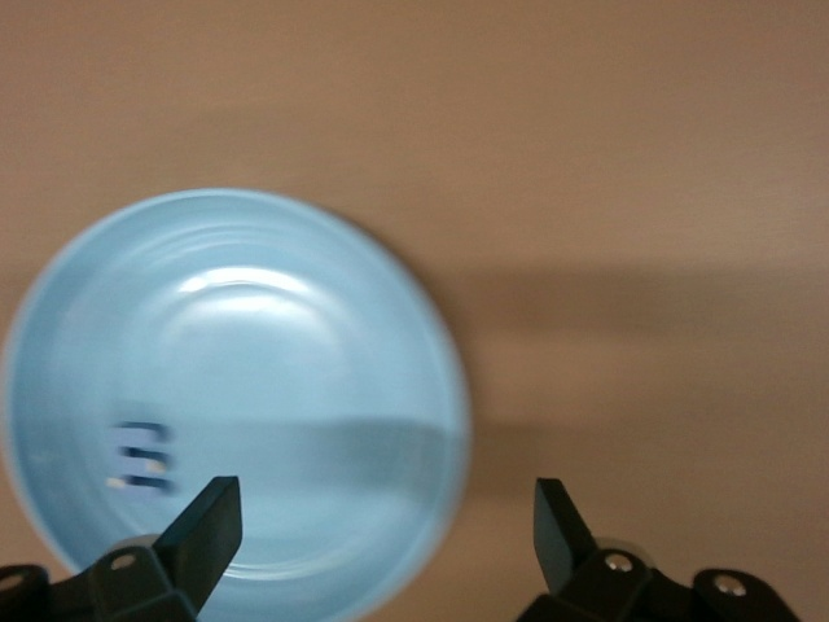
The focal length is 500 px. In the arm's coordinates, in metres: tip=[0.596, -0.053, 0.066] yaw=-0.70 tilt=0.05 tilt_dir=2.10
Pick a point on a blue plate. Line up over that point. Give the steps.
Blue plate: at (220, 331)
Spot straight below the gripper: (402, 445)
Offset right in the picture ≈ -0.084 m
Offset up in the picture ≈ 0.053 m
Picture right, in the arm's axes = (cos(yaw), sin(yaw)) = (cos(-0.70), sin(-0.70)) = (0.765, -0.644)
Picture up, in the arm's axes = (-sin(yaw), cos(yaw)) = (0.644, 0.765)
Move = offset right * picture right + offset up * picture up = -0.084 * (0.765, -0.644) + 0.053 * (0.644, 0.765) = (-0.030, 0.095) m
New position = tip + move = (0.596, -0.053) + (-0.030, 0.095) = (0.566, 0.042) m
Distance to move = sqrt((-0.030)^2 + 0.095^2) = 0.100 m
Lined up already (within 0.02 m)? 0.100 >= 0.02, so no
